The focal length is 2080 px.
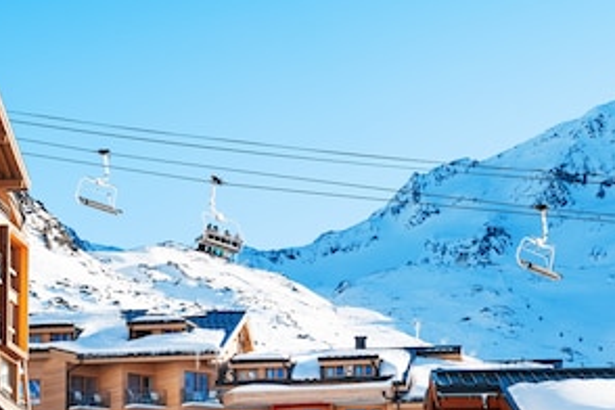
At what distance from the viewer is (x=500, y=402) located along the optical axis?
106ft

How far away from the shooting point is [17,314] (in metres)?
76.6

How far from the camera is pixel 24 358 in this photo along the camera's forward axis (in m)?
77.2

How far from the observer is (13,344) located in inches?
2962

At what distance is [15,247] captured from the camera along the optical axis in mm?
76994

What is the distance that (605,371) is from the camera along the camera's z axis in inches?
1313

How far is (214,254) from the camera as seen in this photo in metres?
46.0

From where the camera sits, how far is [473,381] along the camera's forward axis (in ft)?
108
